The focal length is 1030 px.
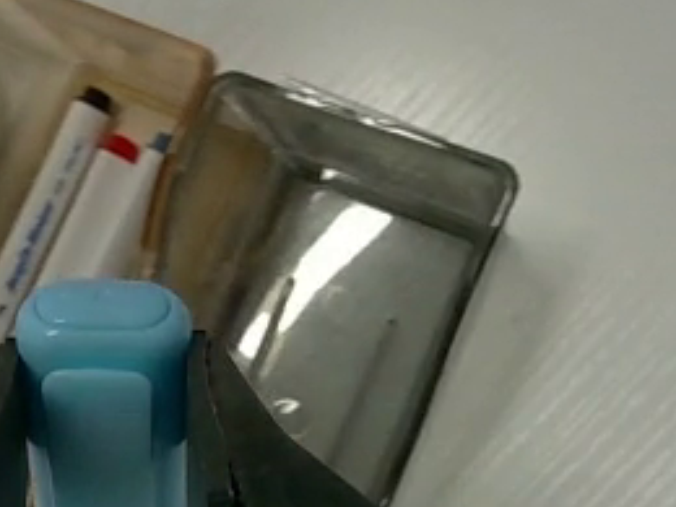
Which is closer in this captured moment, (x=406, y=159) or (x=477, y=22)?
(x=406, y=159)

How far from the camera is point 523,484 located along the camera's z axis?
0.963 feet

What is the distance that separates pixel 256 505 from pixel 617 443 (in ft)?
0.723

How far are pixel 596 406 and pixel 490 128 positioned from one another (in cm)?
8.4

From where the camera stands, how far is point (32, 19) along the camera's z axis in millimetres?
291

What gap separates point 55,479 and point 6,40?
0.628 ft

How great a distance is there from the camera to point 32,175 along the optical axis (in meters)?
0.328

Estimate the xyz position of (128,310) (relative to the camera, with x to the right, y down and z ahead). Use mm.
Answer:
(-28, 8, 134)

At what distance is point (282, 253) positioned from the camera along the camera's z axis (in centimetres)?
31.5

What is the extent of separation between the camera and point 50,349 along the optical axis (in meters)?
0.131

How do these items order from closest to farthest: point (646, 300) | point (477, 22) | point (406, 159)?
1. point (406, 159)
2. point (646, 300)
3. point (477, 22)

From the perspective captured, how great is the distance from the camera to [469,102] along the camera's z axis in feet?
1.036

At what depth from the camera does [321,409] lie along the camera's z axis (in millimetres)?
305

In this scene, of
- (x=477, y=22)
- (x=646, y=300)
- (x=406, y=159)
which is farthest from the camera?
(x=477, y=22)

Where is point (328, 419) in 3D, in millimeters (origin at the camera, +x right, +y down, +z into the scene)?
(-4, 48, 305)

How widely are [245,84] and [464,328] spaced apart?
0.319 feet

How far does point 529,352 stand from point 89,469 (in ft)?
0.596

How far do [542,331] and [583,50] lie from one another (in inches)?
3.24

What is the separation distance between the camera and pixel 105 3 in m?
0.344

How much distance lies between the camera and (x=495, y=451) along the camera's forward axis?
0.972ft

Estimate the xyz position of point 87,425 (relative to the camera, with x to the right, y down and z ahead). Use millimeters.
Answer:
(-34, 23, 135)

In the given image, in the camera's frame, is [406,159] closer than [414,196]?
Yes
